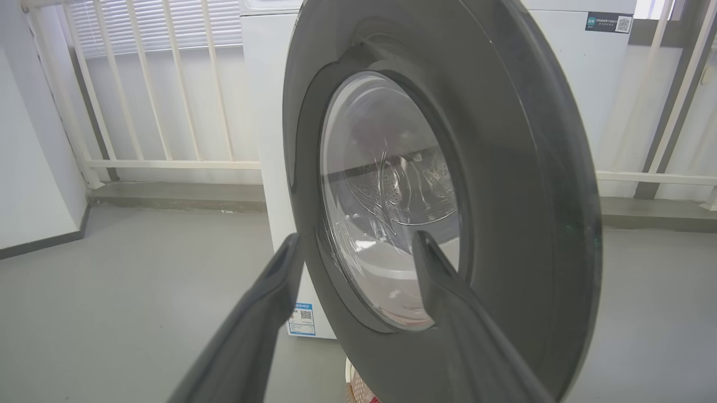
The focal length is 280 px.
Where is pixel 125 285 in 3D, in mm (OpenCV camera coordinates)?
(-766, 307, 889)

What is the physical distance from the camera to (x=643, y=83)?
1.146m

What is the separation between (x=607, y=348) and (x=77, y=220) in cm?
193.3

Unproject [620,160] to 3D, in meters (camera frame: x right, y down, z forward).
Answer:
(1.294, -0.160, 1.293)

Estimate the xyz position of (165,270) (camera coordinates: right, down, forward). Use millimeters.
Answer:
(-676, 272, 963)

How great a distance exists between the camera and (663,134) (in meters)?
1.214

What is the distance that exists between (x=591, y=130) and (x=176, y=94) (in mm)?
1553

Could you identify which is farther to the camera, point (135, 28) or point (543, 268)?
point (135, 28)

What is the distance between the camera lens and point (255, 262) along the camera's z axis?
990 millimetres

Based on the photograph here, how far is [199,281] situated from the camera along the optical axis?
0.910 m

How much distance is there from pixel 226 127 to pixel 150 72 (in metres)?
0.417

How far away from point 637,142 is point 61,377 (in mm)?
2237

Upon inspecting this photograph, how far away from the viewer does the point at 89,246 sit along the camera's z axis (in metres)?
1.121

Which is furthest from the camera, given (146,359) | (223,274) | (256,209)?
(256,209)

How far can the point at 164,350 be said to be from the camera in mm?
666

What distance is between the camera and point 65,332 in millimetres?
709

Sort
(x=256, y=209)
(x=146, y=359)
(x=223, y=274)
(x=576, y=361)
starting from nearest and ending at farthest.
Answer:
(x=576, y=361) < (x=146, y=359) < (x=223, y=274) < (x=256, y=209)

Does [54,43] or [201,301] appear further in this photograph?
[54,43]

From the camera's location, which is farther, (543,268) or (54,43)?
(54,43)

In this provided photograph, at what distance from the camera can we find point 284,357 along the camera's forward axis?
2.119 feet

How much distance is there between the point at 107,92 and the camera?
129.9 centimetres

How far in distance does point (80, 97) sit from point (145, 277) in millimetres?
1064

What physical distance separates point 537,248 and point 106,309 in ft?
3.666
